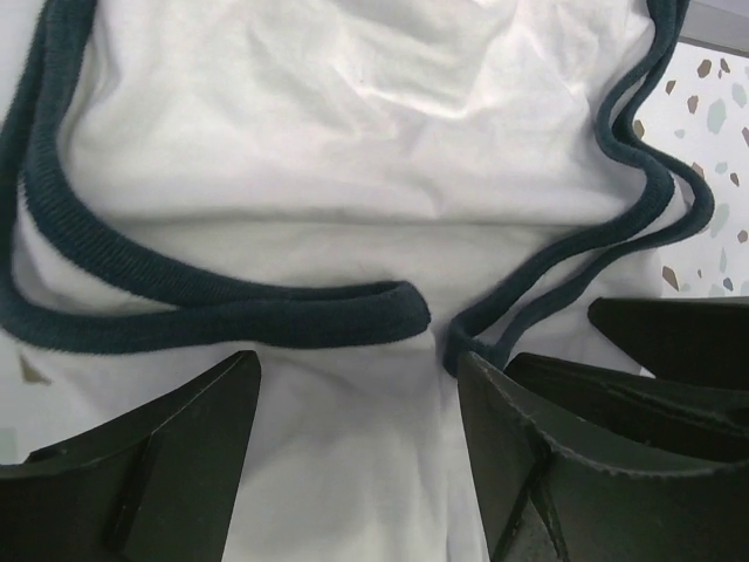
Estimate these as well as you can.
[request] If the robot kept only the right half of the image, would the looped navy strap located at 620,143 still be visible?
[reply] Yes.
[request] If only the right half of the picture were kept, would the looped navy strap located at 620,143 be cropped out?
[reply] No.
